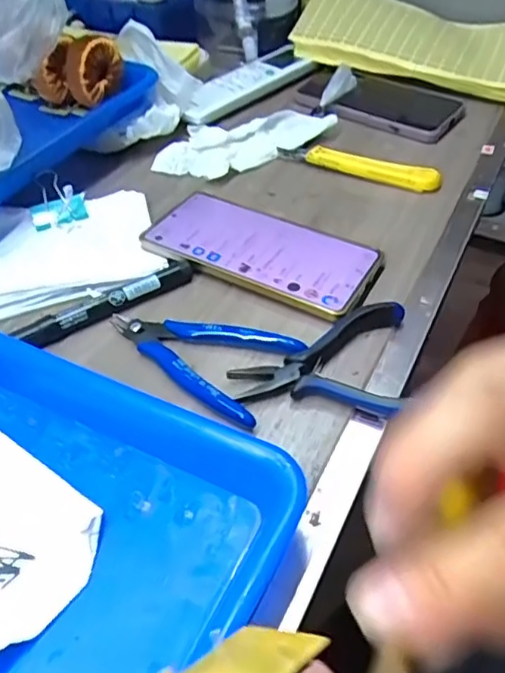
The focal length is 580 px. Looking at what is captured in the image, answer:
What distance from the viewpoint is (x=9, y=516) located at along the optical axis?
29.2cm

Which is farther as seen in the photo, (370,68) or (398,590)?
(370,68)

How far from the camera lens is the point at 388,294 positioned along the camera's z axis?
424 mm

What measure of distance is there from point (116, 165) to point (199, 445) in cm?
31.2

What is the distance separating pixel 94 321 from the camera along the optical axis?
0.380 metres

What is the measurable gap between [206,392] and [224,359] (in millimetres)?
40

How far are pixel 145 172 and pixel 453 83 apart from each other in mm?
320

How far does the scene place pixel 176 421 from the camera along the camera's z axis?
0.990 feet

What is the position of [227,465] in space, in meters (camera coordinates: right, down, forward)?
(-0.013, 0.065, 0.294)

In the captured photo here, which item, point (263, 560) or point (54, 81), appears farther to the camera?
point (54, 81)

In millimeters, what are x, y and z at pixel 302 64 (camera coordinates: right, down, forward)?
(54, -292, 624)

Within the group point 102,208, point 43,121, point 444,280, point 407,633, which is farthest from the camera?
point 43,121

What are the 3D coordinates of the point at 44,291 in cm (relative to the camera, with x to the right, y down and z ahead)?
(-13.8, -3.0, 39.0)

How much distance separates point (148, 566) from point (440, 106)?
1.705 feet

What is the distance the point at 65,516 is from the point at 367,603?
7.69 inches

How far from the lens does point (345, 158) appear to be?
0.487m

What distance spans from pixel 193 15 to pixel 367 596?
66.6 cm

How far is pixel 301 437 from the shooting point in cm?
32.1

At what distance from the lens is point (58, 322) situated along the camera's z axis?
1.213ft

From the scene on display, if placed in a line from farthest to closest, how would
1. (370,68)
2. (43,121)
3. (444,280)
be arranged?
(370,68) > (43,121) > (444,280)

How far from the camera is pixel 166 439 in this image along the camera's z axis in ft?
1.005

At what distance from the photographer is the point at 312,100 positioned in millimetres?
573

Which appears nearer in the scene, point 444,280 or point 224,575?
point 224,575
